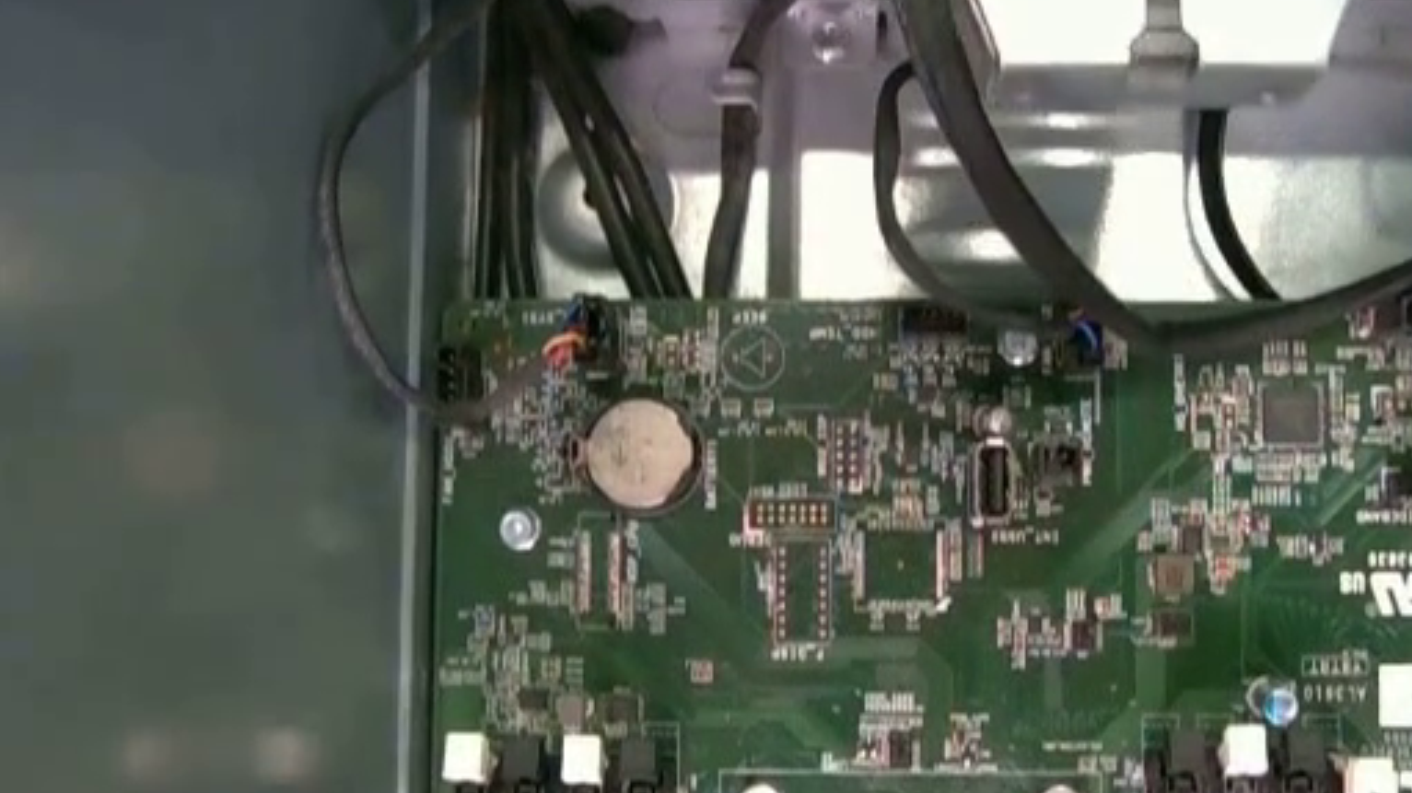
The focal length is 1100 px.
camera to the round coin battery located at [639, 454] distance pls
A rough figure will do. Tell me briefly.
The distance between the lens and the round coin battery located at [639, 454] is 8 inches.
Is the round coin battery located at [639, 454] more than 0.4 inches in width? (yes/no)
yes
